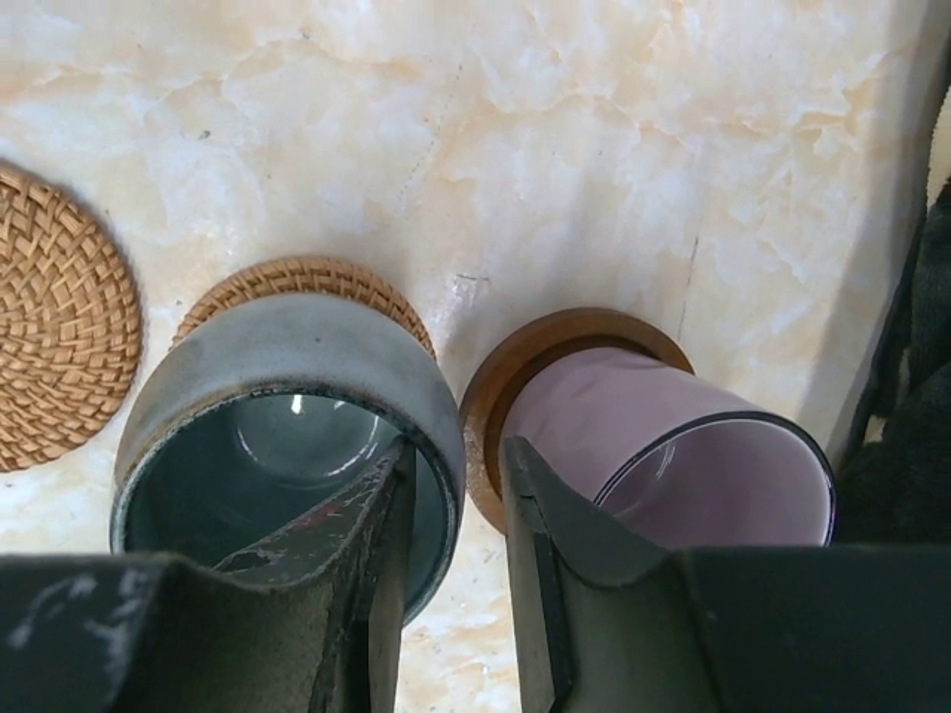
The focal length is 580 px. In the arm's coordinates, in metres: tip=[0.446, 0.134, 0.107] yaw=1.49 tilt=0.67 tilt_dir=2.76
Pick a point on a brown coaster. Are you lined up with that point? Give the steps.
Brown coaster: at (70, 323)
Going straight down, the gripper lands at: (460, 440)
Gap right in the picture ≈ -0.116 m
Gap up in the picture ≈ 0.020 m
Picture right, in the arm's axes = (cos(yaw), sin(yaw)) = (cos(1.49), sin(1.49)) = (0.081, 0.997)
Picture up, in the arm's axes = (-sin(yaw), cos(yaw)) = (-0.997, 0.081)
Move = gap right × picture right + gap up × picture up = -0.116 × (0.081, 0.997) + 0.020 × (-0.997, 0.081) = (-0.029, -0.114) m
Goal = tip + move = (0.446, 0.134) + (-0.029, -0.114) = (0.417, 0.020) m
Length of the move = √((-0.029)² + (-0.114)²) = 0.118 m
Lined up (within 0.02 m)? 0.118 ≥ 0.02, so no
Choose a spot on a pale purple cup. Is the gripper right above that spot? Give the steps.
Pale purple cup: at (699, 468)
Going straight down, the gripper lands at: (460, 440)
Gap right in the picture ≈ 0.110 m
Gap up in the picture ≈ -0.040 m
Picture right, in the arm's axes = (cos(yaw), sin(yaw)) = (cos(1.49), sin(1.49)) = (0.081, 0.997)
Picture up, in the arm's axes = (-sin(yaw), cos(yaw)) = (-0.997, 0.081)
Move = gap right × picture right + gap up × picture up = 0.110 × (0.081, 0.997) + (-0.040) × (-0.997, 0.081) = (0.049, 0.106) m
Goal = tip + move = (0.446, 0.134) + (0.049, 0.106) = (0.495, 0.240) m
Length of the move = √(0.049² + 0.106²) = 0.117 m
Lined up (within 0.02 m)? 0.117 ≥ 0.02, so no
